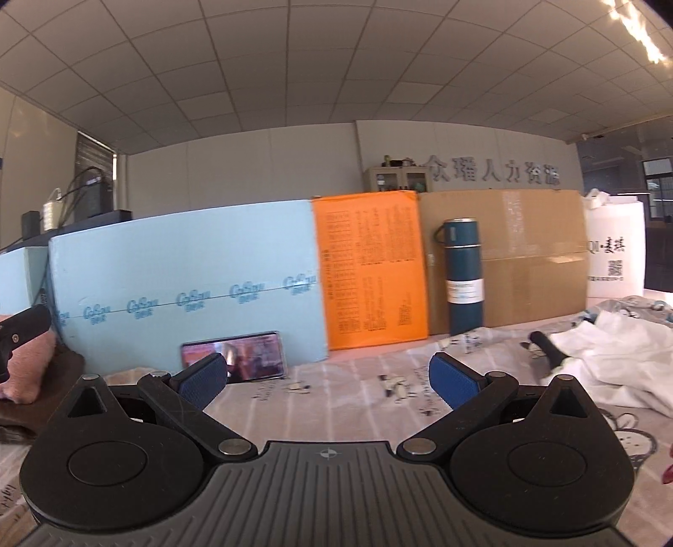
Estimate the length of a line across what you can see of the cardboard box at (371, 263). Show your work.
Real size: about 27.8 cm
Opposite edges: (364, 194), (380, 344)
Size in the image = sqrt((380 - 364)^2 + (344 - 194)^2) = 151 px
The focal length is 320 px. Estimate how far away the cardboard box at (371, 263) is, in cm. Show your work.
Distance = focal length * real size / size in the image = 320 * 27.8 / 151 = 58.9 cm
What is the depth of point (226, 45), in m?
1.87
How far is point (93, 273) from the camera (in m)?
0.40
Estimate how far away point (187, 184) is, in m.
3.72
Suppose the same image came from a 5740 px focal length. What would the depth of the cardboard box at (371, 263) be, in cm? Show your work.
Distance = focal length * real size / size in the image = 5740 * 27.8 / 151 = 1056.8 cm
